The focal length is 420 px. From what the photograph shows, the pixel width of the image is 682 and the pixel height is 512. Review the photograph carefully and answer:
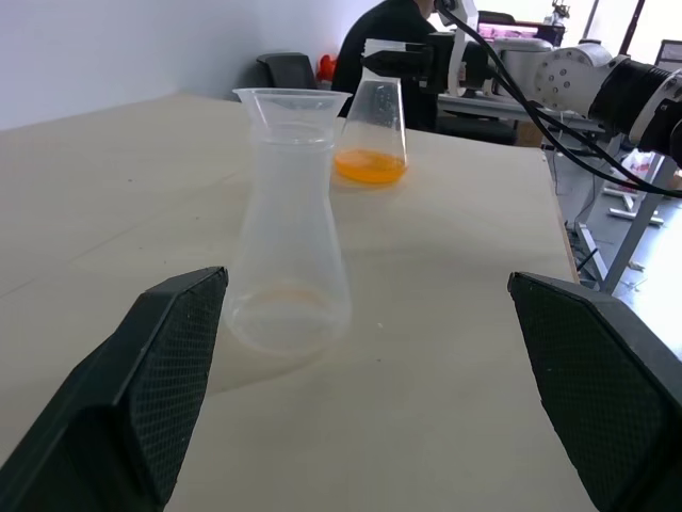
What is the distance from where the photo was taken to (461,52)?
375 millimetres

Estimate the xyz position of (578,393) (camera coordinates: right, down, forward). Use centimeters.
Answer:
(4.2, 2.4, 7.3)

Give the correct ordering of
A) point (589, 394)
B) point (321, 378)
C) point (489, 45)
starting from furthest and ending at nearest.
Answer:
point (489, 45) > point (321, 378) > point (589, 394)

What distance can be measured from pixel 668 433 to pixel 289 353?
0.20 m

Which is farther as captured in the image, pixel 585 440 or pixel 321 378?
pixel 321 378

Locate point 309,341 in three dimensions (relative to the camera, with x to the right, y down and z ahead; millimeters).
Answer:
(-18, 49, 245)

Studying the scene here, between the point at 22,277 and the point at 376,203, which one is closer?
the point at 22,277

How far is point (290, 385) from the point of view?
0.22m

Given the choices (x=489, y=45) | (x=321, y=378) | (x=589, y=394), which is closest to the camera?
(x=589, y=394)

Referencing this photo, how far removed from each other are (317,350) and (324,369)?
1.5 cm

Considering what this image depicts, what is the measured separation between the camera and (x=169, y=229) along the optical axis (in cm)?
36.9

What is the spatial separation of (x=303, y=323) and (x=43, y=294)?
0.18 m

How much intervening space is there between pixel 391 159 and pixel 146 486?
1.381 feet

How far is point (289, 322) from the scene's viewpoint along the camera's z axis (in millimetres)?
255

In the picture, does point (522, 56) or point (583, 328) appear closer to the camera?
point (583, 328)

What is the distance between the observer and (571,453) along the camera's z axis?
0.247ft

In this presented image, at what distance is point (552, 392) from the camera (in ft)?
0.27

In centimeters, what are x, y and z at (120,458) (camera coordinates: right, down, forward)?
(-3.1, 2.9, 5.9)

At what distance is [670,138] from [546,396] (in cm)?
33.3

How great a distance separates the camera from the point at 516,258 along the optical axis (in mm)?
364

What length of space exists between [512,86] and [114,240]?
0.37 meters

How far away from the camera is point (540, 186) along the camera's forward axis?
21.24 inches

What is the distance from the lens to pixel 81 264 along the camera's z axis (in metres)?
0.31
